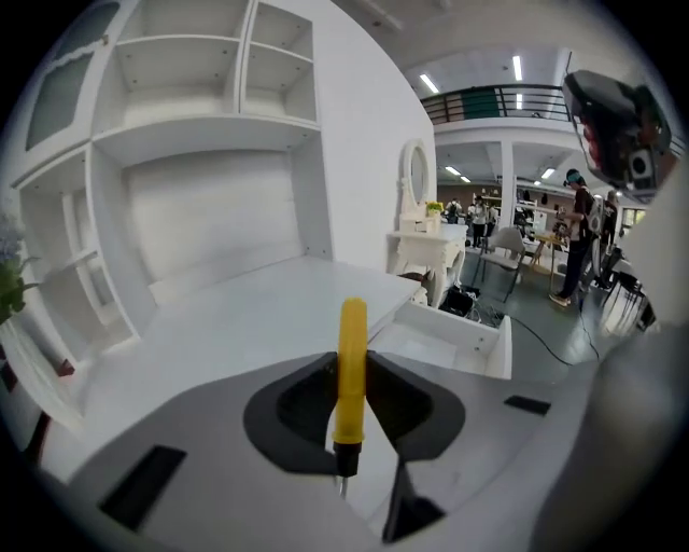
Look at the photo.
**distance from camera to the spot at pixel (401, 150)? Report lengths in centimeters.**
117.4

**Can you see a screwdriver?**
Yep.

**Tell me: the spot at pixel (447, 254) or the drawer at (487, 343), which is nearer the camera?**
drawer at (487, 343)

